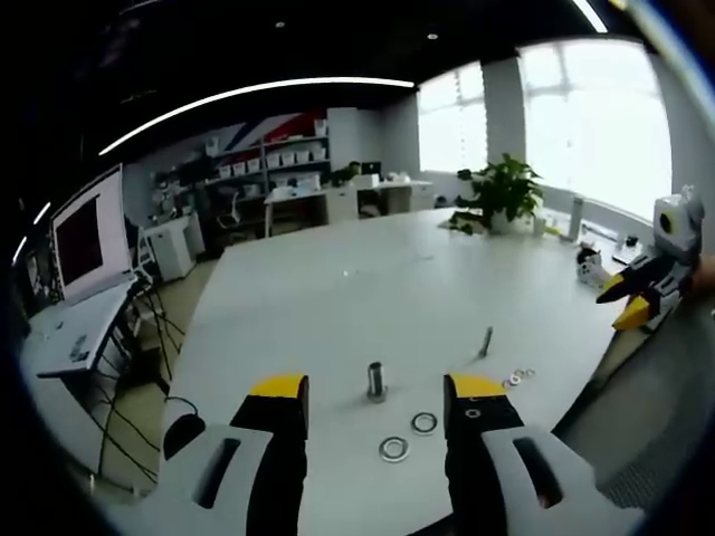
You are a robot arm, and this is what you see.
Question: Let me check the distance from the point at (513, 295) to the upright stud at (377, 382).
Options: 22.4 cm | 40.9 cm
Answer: 40.9 cm

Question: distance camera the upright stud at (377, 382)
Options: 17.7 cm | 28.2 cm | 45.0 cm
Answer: 28.2 cm

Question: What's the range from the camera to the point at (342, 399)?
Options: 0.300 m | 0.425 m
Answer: 0.300 m

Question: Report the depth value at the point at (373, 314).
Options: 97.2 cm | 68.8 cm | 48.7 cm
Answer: 48.7 cm

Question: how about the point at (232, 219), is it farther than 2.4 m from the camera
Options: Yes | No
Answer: Yes

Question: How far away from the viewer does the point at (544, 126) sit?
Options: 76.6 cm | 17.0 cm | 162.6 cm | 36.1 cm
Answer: 162.6 cm

